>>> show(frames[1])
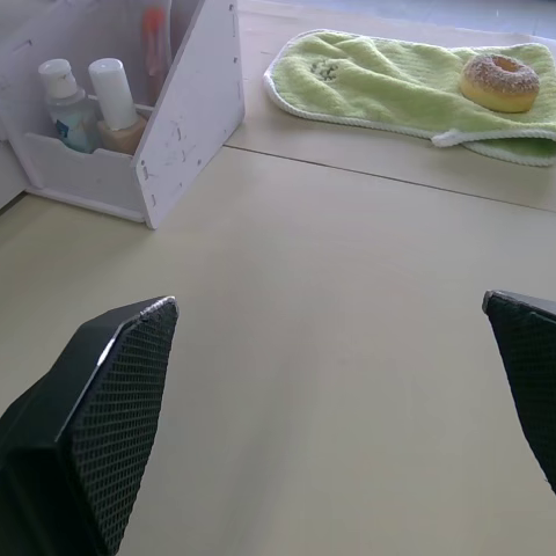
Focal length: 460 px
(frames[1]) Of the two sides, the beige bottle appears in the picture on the left.
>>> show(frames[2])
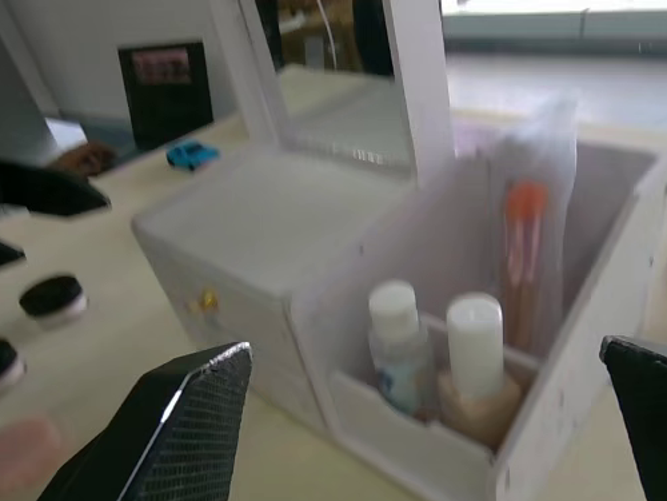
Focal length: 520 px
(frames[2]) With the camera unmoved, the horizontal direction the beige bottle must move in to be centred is left.
